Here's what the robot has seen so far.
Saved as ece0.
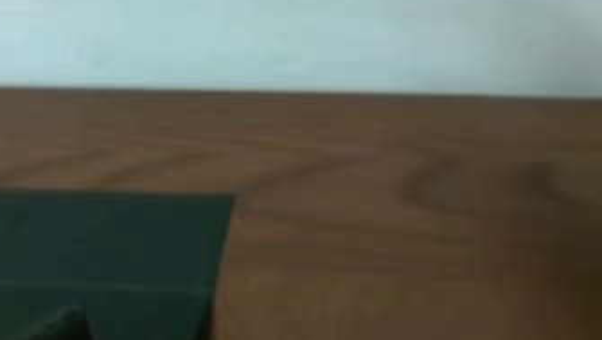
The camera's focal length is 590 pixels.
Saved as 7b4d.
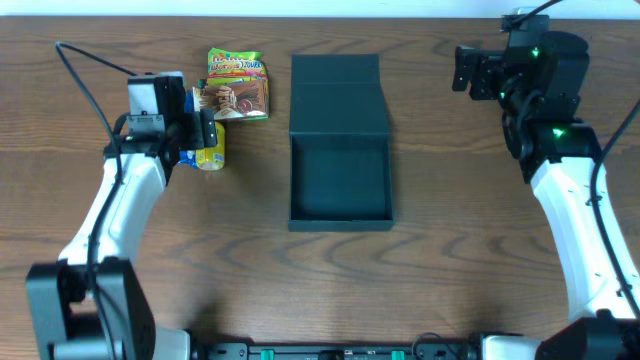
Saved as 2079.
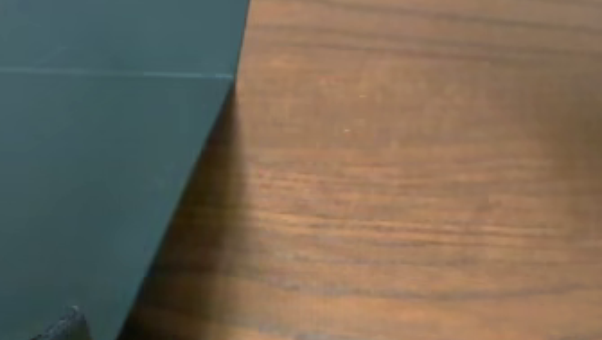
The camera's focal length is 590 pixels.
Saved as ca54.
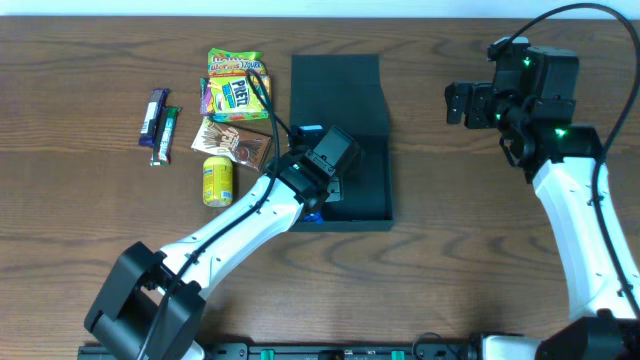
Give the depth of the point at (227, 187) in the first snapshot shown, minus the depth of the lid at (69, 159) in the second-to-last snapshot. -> 11.8 cm
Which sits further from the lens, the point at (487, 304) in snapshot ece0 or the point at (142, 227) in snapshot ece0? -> the point at (142, 227) in snapshot ece0
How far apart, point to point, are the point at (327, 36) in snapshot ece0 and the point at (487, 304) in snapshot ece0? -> 23.9 cm
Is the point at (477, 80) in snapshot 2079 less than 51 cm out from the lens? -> yes
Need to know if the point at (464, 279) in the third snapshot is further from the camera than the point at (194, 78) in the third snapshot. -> no
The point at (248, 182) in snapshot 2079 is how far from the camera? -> 35.0 cm
